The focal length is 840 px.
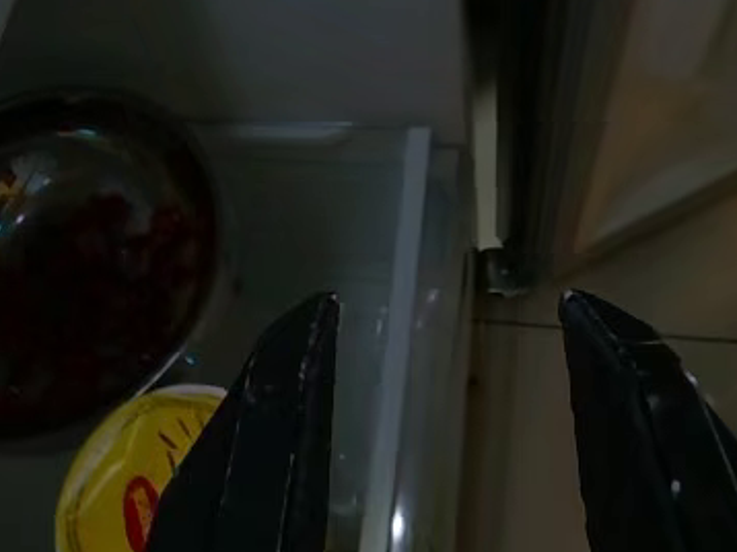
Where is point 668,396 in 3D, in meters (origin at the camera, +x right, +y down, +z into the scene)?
(0.029, 0.012, 0.083)

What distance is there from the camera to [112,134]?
400 mm

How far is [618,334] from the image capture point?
0.097 meters

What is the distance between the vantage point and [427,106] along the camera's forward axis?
43.4 centimetres

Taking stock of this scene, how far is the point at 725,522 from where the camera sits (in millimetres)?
72

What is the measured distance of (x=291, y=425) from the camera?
85 mm

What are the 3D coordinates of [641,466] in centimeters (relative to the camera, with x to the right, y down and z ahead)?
(2.6, 1.8, 8.0)

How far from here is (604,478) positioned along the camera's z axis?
0.304 feet

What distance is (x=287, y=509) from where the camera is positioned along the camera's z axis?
78 mm

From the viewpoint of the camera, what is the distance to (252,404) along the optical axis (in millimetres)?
87

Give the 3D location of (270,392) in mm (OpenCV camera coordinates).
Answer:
(-10, 12, 89)

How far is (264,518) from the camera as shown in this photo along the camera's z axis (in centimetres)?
7.6
